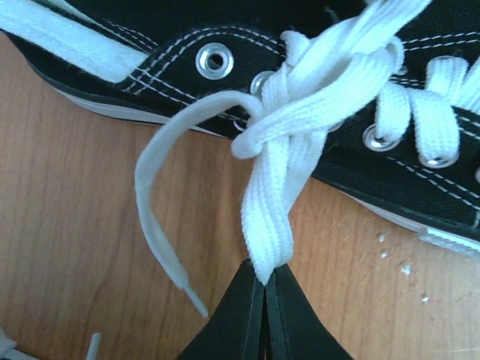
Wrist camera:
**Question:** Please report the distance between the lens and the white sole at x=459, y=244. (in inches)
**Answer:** 4.0in

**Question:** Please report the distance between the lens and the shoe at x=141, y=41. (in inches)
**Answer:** 4.6in

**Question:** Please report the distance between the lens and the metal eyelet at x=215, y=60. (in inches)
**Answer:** 3.6in

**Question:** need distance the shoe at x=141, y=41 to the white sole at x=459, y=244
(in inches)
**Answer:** 5.0in

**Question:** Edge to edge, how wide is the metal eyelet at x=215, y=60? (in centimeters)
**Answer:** 1.0cm

